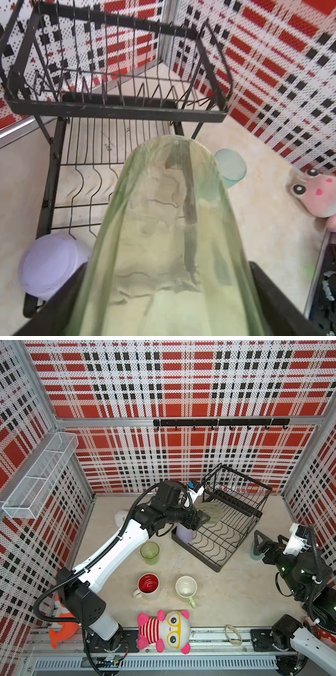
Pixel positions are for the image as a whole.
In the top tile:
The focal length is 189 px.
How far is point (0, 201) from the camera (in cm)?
37.0
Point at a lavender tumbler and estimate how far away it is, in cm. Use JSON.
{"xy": [49, 267], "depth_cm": 21.1}
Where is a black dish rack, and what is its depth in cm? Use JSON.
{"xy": [116, 110], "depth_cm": 22.4}
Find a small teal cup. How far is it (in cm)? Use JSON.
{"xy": [230, 167], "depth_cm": 40.6}
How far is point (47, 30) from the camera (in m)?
0.415
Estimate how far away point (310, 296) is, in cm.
41.0
